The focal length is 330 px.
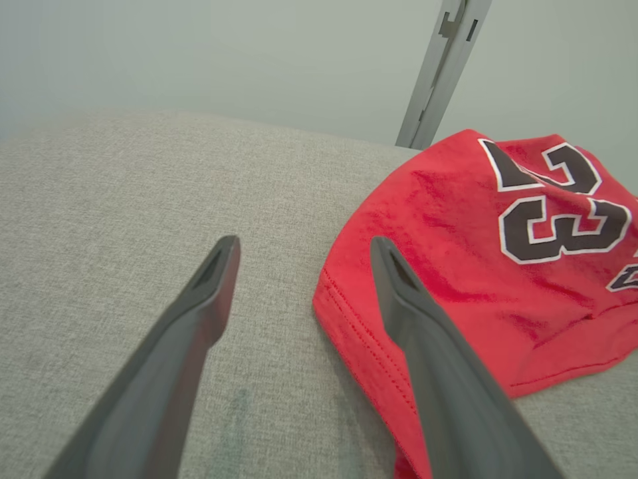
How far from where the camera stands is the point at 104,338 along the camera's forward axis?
0.517 ft

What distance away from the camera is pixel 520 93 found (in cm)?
64.4

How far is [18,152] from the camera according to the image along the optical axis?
27.0cm

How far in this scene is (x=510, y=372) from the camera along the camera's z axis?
17.9 centimetres

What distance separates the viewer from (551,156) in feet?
0.747

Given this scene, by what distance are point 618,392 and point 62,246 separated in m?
0.344

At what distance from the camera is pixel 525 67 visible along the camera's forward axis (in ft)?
2.010

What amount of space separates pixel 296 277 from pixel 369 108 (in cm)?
55.5

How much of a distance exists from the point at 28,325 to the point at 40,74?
2.402 feet

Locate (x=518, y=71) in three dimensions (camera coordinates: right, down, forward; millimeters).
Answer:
(378, -319, 618)

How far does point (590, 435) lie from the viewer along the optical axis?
0.169 meters

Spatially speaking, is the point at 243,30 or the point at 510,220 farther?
the point at 243,30

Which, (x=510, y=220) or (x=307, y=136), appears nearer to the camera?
(x=510, y=220)

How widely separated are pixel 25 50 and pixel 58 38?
0.268 ft

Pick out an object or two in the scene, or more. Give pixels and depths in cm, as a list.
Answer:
- garment [508, 266]: 21.2 cm

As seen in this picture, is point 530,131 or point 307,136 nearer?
point 307,136

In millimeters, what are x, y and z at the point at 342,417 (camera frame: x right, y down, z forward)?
(11, 84, 155)

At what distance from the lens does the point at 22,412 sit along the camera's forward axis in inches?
5.08
